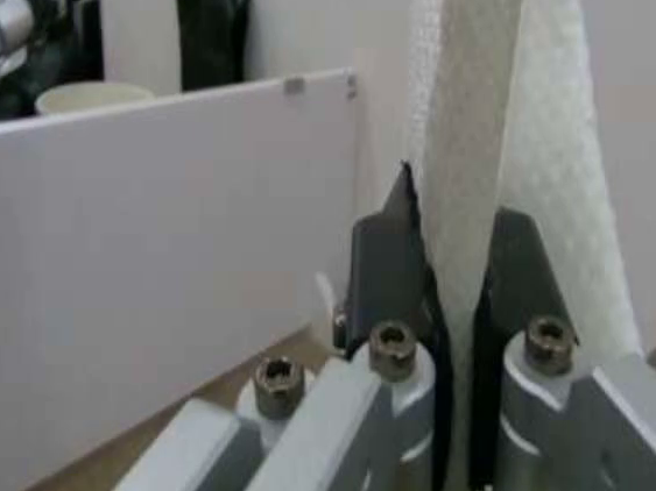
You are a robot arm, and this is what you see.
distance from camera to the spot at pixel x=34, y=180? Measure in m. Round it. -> 0.76 m
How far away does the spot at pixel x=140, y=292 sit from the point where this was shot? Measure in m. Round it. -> 0.90 m
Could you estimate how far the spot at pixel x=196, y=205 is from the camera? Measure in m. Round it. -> 0.94 m
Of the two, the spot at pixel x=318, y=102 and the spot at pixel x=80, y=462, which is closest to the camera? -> the spot at pixel x=80, y=462
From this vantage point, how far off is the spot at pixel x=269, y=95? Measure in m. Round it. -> 1.00 m
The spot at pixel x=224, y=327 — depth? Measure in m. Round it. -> 1.05 m
